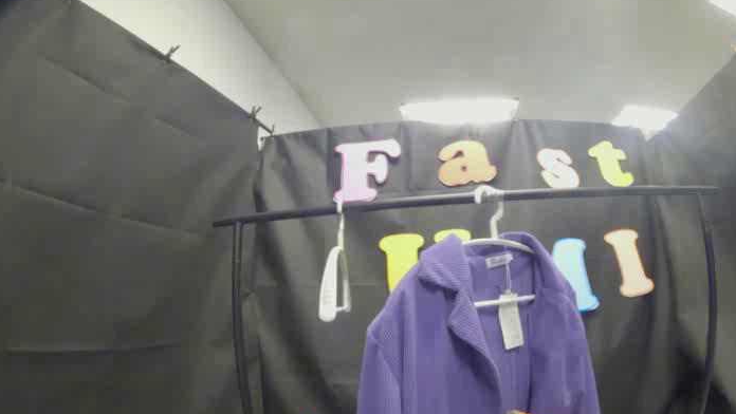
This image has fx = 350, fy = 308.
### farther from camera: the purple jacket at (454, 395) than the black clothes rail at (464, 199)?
no

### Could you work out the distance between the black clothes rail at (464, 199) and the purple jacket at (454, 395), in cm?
33.4 centimeters

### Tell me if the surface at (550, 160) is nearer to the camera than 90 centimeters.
no

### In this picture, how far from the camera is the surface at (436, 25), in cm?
207.5 centimeters

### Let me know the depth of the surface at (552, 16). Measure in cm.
170.5 centimeters

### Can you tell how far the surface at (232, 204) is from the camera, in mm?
1315 millimeters

